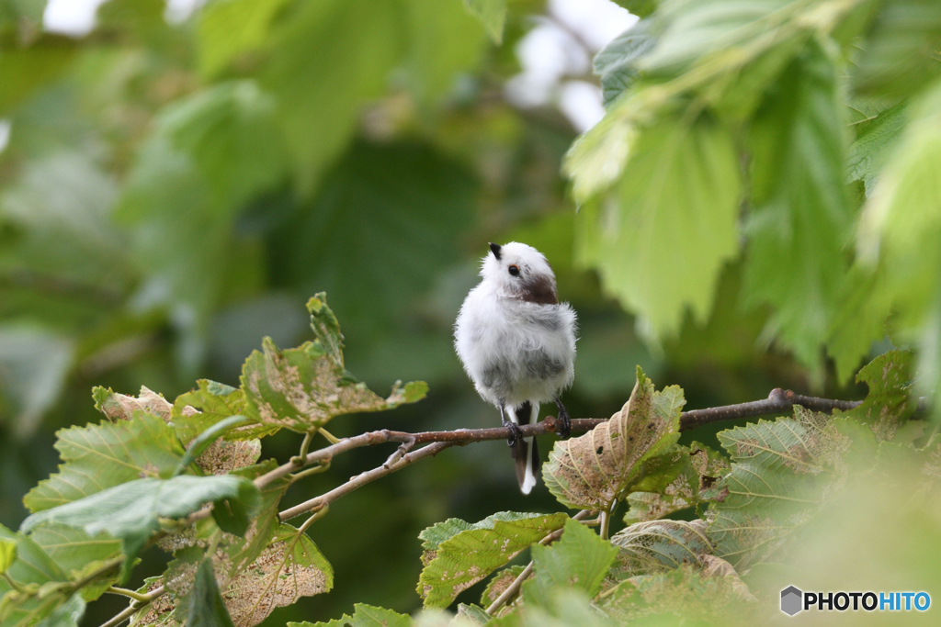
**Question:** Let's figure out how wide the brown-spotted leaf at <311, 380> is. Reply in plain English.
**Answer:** Edge to edge, the brown-spotted leaf at <311, 380> spans 6.1 cm.

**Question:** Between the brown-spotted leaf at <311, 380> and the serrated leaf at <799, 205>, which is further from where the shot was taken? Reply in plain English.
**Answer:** Given the serrated leaf at <799, 205> and the brown-spotted leaf at <311, 380>, the farther one from the lens is the brown-spotted leaf.

